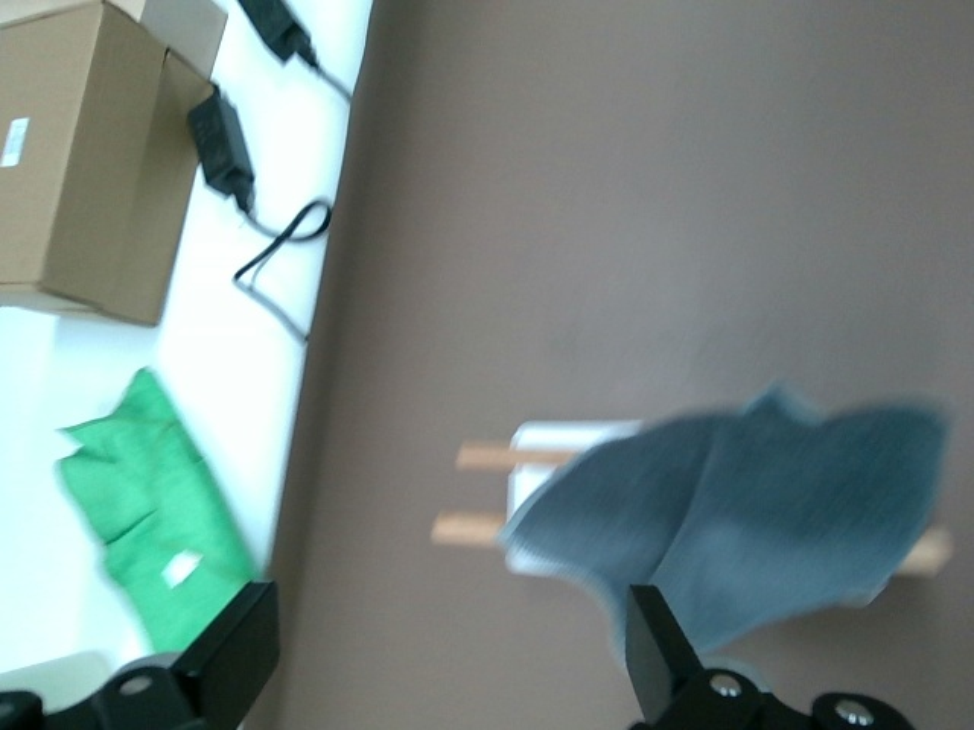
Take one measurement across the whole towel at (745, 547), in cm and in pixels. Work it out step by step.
Real span ≈ 10.5 cm
Edges: (698, 415), (771, 620)
Span in pixels = √((771 − 698)² + (620 − 415)²) = 218 px
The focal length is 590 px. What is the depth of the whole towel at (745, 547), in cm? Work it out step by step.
Distance = focal length × real span ÷ span in pixels = 590 × 10.5 ÷ 218 = 28.4 cm
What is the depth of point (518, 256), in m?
0.48
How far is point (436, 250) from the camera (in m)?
0.51
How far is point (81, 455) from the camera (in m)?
0.62
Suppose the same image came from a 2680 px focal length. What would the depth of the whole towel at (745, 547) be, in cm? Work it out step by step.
Distance = focal length × real span ÷ span in pixels = 2680 × 10.5 ÷ 218 = 129.1 cm
